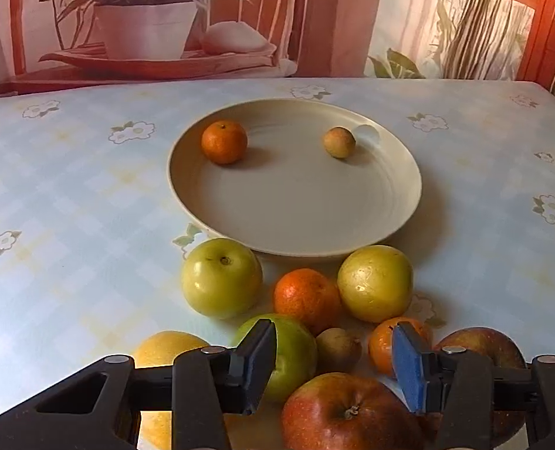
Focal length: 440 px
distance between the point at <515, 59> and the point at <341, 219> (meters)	0.560
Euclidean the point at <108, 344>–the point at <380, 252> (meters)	0.169
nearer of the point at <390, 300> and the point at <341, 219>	point at <390, 300>
